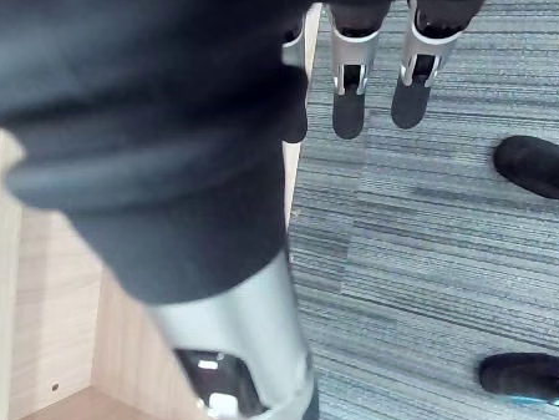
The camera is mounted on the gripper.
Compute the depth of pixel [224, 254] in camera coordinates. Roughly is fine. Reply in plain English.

The depth is 6 centimeters.

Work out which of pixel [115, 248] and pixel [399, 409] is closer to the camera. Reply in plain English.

The nearer one is pixel [115, 248].

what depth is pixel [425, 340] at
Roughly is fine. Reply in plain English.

Pixel [425, 340] sits about 58 centimeters away.

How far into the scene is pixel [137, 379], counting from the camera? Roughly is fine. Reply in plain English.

Somewhere near 73 centimeters.

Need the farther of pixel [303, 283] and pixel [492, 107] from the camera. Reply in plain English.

Pixel [303, 283].

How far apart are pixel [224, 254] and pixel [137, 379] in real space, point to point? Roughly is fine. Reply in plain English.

I'd say 78 centimeters.

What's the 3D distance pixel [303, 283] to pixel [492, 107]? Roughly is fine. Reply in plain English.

About 41 centimeters, straight-line.

